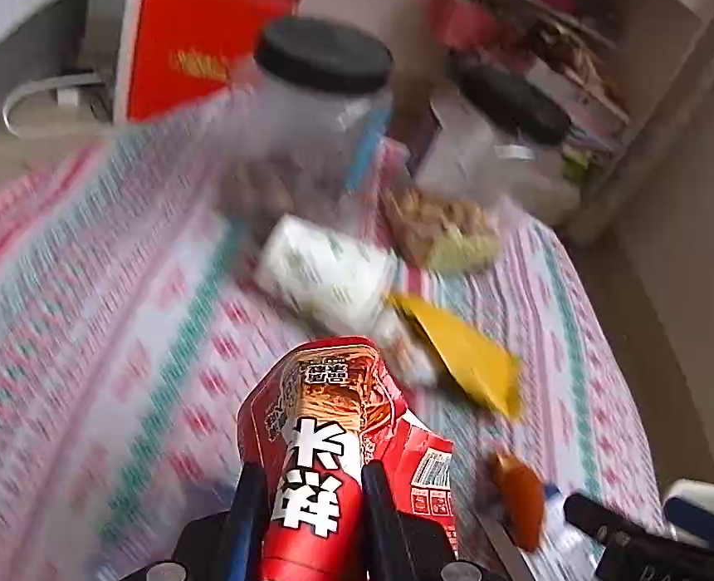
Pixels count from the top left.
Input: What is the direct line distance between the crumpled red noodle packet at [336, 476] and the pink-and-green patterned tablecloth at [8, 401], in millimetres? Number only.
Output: 237
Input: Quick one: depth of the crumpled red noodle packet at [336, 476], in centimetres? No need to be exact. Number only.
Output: 10
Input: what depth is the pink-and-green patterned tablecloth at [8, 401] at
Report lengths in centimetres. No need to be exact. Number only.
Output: 24
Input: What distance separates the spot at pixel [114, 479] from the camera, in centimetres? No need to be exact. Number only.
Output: 24
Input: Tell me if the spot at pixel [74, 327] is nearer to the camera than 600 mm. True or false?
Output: True
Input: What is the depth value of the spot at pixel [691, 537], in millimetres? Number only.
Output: 238
